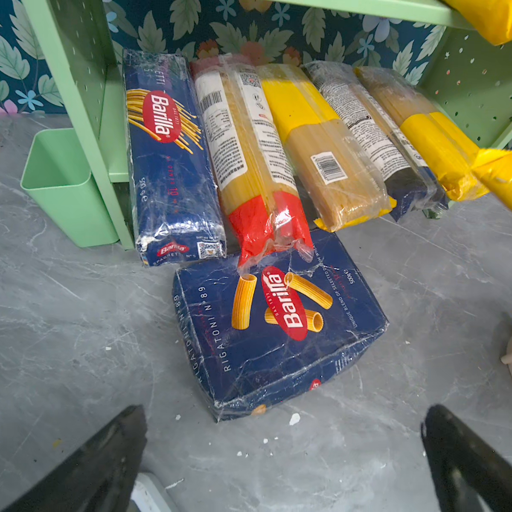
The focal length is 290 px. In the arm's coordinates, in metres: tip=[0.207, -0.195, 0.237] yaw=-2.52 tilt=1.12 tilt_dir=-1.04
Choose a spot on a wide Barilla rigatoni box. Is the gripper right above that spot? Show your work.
Wide Barilla rigatoni box: pixel (275, 323)
Going straight down, the gripper lands at: (239, 467)
Error right in the picture ≈ 0.022 m
Error up in the picture ≈ 0.110 m
Picture right, in the arm's axes = (cos(yaw), sin(yaw)) = (cos(-2.52), sin(-2.52)) = (-0.813, -0.582)
Picture up, in the arm's axes = (-sin(yaw), cos(yaw)) = (0.582, -0.813)
Move = error right × picture right + error up × picture up = 0.022 × (-0.813, -0.582) + 0.110 × (0.582, -0.813) = (0.046, -0.102) m
Goal = tip + move = (0.207, -0.195) + (0.046, -0.102) = (0.253, -0.297) m
Distance to move = √(0.046² + (-0.102)²) = 0.112 m
Lined up (within 0.02 m)? 0.112 ≥ 0.02, so no
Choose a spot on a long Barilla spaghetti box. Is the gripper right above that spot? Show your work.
Long Barilla spaghetti box: pixel (168, 159)
Going straight down, the gripper lands at: (239, 467)
Error right in the picture ≈ -0.086 m
Error up in the picture ≈ 0.189 m
Picture right, in the arm's axes = (cos(yaw), sin(yaw)) = (cos(-2.52), sin(-2.52)) = (-0.813, -0.582)
Picture up, in the arm's axes = (-sin(yaw), cos(yaw)) = (0.582, -0.813)
Move = error right × picture right + error up × picture up = -0.086 × (-0.813, -0.582) + 0.189 × (0.582, -0.813) = (0.180, -0.104) m
Goal = tip + move = (0.207, -0.195) + (0.180, -0.104) = (0.387, -0.299) m
Distance to move = √(0.180² + (-0.104)²) = 0.208 m
Lined up (within 0.02 m)? 0.208 ≥ 0.02, so no
